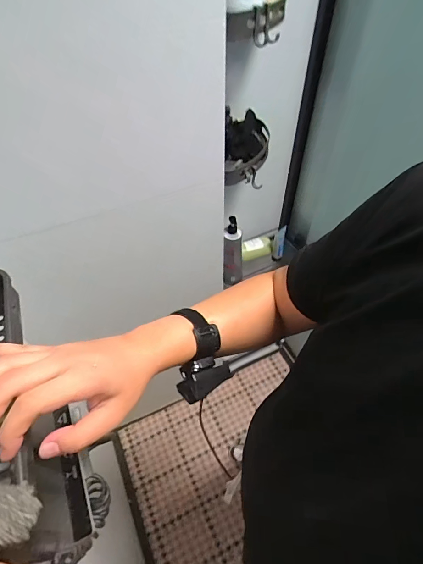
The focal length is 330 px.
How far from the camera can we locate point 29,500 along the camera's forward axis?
251 millimetres

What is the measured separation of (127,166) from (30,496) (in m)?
0.701

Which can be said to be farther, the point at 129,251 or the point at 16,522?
the point at 129,251

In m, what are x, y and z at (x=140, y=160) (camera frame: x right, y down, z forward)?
(-0.166, -0.285, 0.783)

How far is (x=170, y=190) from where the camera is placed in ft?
2.932

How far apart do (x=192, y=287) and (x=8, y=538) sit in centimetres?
94.9

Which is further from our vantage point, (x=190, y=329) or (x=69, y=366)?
(x=190, y=329)

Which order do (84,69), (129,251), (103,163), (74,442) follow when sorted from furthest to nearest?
1. (129,251)
2. (103,163)
3. (84,69)
4. (74,442)

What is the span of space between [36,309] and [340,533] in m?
0.950

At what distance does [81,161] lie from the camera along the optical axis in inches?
30.57

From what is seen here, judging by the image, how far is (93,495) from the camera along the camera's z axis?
61.3 centimetres

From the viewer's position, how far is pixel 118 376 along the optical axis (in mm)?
306

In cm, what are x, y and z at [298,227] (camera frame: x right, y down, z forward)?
(40.6, -25.2, 155.3)

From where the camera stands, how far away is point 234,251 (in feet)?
3.576

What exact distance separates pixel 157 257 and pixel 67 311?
13.50 inches

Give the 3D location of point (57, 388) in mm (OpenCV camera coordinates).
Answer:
(-121, 84, 262)

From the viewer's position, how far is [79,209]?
2.899 ft

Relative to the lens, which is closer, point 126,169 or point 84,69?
point 84,69

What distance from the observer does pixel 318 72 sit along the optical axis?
41.95 inches

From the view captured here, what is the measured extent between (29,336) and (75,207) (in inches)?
16.91

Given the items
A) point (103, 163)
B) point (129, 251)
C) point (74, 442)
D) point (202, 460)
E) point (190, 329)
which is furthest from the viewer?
point (129, 251)

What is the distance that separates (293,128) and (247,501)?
122.1cm

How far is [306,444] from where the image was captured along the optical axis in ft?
1.441
